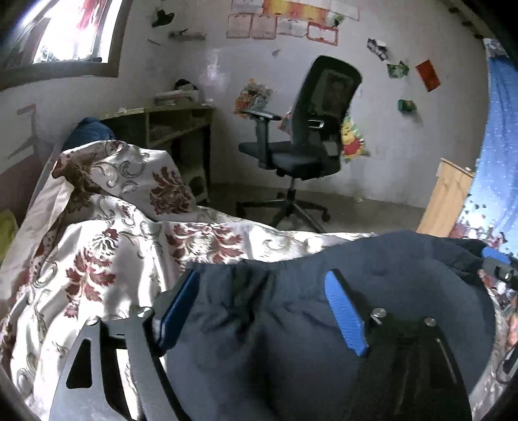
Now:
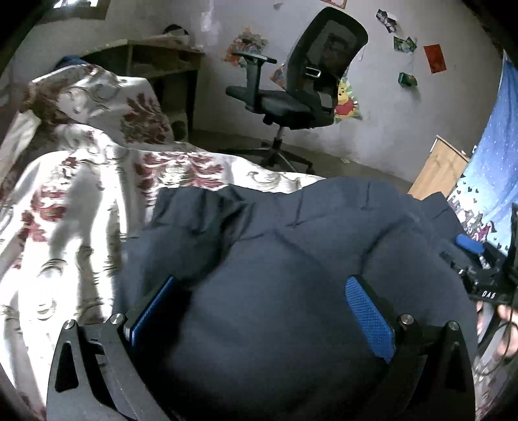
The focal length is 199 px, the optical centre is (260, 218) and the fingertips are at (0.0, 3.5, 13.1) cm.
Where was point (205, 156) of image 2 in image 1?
[226, 227]
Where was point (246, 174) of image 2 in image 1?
[261, 242]
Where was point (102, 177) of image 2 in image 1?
[141, 248]
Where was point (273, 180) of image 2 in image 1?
[284, 246]
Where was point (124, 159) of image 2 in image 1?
[159, 234]
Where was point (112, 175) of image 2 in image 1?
[150, 247]
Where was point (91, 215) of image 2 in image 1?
[136, 280]
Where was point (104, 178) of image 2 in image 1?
[142, 248]
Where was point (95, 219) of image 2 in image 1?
[140, 283]
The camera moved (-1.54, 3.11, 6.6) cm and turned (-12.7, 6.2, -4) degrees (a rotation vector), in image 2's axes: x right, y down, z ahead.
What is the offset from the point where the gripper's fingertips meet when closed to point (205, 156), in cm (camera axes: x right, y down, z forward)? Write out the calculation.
In image 1: (226, 227)
Lens distortion: too large to triangulate
Depth: about 32.9 cm
Right of the camera: about -9.6 cm
Down from the camera: about -11.0 cm
From the fingertips = (right, down, depth) - fingertips = (-9.6, -11.0, 32.9) - (0.0, 3.5, 13.1) = (-9.6, -14.5, 19.8) cm
If I closed now, would that point be between the fingertips? no
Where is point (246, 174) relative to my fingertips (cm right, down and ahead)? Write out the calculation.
In image 1: (261, 242)
Lens distortion: small
With the camera's turn undone = (261, 242) rotated by (12.7, -6.2, 4) degrees = (239, 197)
Shift in y = 197 - 174 = 23 px
Pixels from centre = 197 - 218 = -21 px
Depth = (focal length * move down - pixels from centre * move ahead) / shift = (199 * 3.11 - (-21) * 6.6) / 23 = (618.89 - (-138.6)) / 23 = 757.49 / 23 = 32.9 cm
Right of the camera: about -2.3 cm
Down from the camera: about -7.5 cm
From the fingertips = (right, down, depth) - fingertips = (-2.3, -7.5, 32.9) - (0.0, 3.5, 13.1) = (-2.3, -11.0, 19.8) cm
If I closed now, would that point be between the fingertips? no
